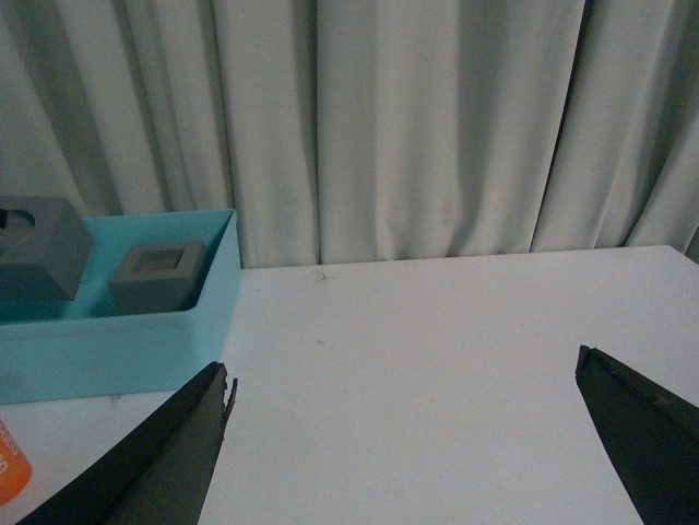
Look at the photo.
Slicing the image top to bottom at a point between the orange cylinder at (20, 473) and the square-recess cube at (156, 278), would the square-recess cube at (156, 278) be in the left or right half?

Right.

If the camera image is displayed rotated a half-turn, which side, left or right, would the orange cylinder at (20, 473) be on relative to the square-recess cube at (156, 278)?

Right.

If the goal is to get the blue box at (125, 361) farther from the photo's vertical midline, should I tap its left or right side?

Right.

